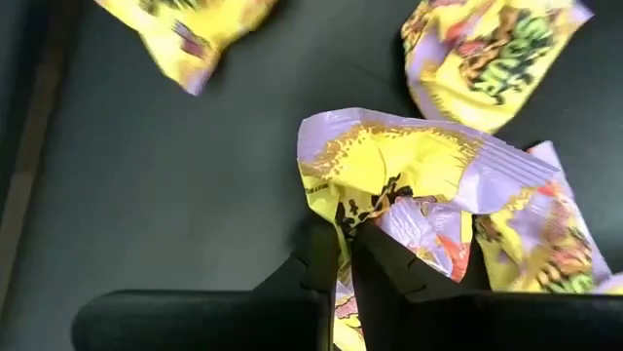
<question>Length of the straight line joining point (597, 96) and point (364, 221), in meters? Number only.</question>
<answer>0.136</answer>
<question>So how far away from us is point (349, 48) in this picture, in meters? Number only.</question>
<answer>0.140</answer>
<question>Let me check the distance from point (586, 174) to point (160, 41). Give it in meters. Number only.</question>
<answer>0.201</answer>
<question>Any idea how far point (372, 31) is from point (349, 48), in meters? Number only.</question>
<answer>0.012</answer>
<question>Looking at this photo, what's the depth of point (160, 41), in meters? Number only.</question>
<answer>0.117</answer>
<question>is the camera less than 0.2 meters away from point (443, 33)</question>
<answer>Yes.</answer>
